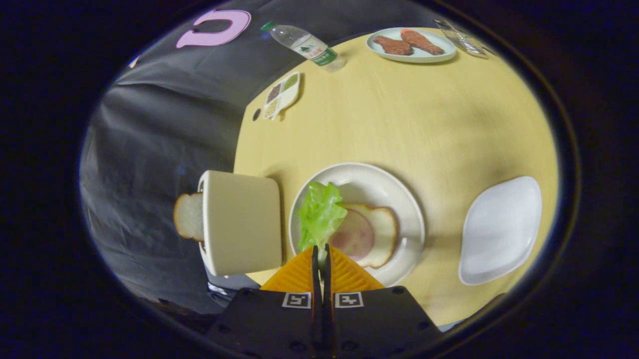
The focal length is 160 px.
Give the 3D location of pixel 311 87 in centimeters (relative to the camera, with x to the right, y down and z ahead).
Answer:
(-3.0, -29.3, 34.8)

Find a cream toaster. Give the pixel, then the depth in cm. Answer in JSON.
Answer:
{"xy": [242, 222], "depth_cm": 26.6}

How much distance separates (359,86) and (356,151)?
6.28 inches

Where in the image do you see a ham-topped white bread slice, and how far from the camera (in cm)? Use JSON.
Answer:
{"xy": [382, 230], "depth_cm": 18.9}

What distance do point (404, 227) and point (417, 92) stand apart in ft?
0.76

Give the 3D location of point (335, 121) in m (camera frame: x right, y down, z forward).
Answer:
(0.022, -0.139, 0.283)

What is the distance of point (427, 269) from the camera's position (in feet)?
0.50

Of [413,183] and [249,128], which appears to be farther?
[249,128]

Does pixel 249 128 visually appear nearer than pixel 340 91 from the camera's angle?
No

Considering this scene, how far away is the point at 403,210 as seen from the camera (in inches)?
7.03

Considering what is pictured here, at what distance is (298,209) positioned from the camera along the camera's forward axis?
27.7cm

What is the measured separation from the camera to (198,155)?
24.42 inches

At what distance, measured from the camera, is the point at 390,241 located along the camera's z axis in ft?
0.59

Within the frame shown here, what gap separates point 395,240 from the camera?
0.18 m

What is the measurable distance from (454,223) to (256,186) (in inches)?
13.16

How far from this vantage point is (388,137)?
0.707 feet

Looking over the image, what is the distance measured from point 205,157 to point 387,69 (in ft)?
2.73

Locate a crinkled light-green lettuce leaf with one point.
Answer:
(320, 215)

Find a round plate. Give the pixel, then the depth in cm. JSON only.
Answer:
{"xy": [400, 189], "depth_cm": 18.0}

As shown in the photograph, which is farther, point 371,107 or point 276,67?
point 276,67

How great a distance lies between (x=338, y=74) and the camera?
0.30 meters
